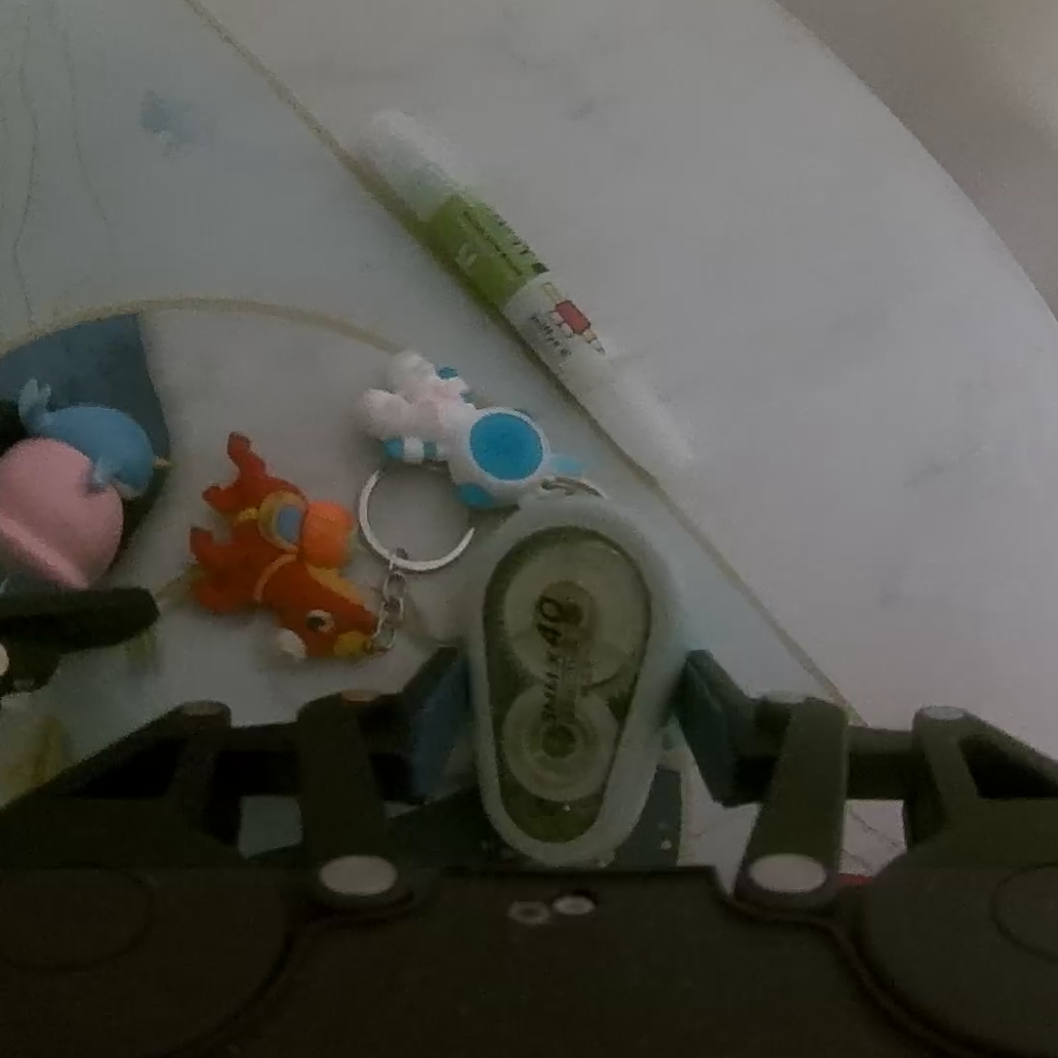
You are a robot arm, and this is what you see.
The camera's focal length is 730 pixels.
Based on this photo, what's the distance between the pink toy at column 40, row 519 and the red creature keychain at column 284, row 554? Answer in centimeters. 5.6 cm
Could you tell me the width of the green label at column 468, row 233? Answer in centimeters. 1.9 cm
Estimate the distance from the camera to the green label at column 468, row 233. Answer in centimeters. 20.0 cm
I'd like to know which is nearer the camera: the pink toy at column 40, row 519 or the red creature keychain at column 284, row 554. the pink toy
